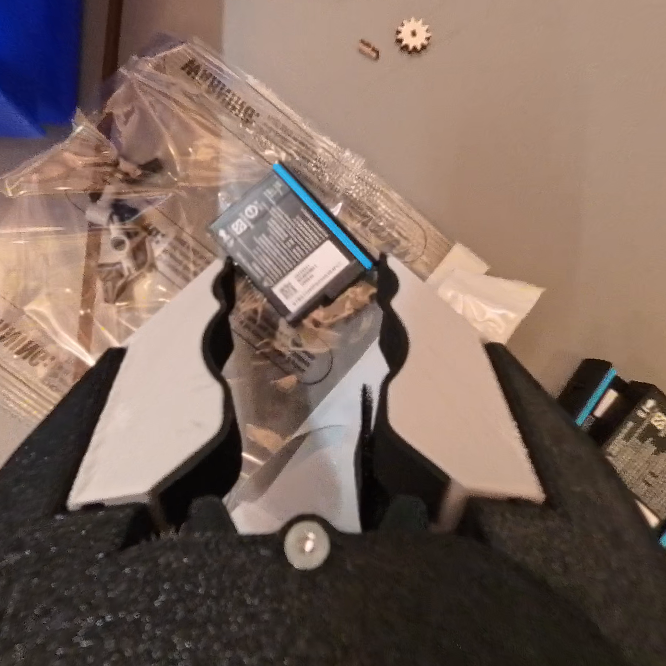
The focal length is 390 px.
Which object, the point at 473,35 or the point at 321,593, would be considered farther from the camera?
the point at 473,35

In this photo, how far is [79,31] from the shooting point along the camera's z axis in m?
0.141

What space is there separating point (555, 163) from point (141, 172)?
0.573 feet

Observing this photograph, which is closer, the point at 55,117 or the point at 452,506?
the point at 452,506

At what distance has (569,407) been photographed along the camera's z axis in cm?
15.9

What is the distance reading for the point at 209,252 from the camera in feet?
0.499

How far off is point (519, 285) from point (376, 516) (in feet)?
0.346

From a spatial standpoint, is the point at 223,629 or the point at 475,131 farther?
the point at 475,131

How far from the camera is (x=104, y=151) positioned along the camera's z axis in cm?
14.7

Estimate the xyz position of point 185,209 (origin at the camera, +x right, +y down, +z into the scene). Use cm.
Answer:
(-6.1, -5.2, 15.1)

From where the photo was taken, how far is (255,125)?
15.3 cm

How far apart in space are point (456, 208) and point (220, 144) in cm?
10.2

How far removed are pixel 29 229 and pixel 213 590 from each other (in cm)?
16.2

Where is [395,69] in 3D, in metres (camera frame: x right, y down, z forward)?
(0.026, -0.114, 0.158)

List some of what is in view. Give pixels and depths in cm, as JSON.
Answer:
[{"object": "small gear", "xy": [413, 35], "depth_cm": 15.6}]

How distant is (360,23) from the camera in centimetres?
15.5

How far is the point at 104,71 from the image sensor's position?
14.6 cm

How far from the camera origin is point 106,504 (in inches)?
2.42
